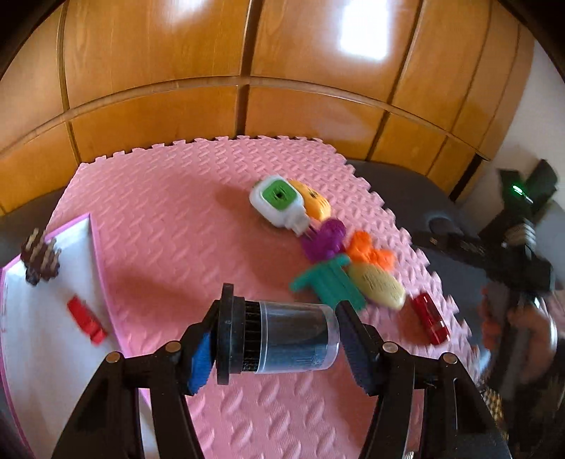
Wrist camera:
the surface at column 212, row 407 to the surface at column 191, row 94 straight line: 47.3 centimetres
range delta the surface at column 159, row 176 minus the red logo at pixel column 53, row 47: No red logo in this image
pink foam puzzle mat position in the image: column 169, row 218
range to the surface at column 176, row 254: 21.9 centimetres
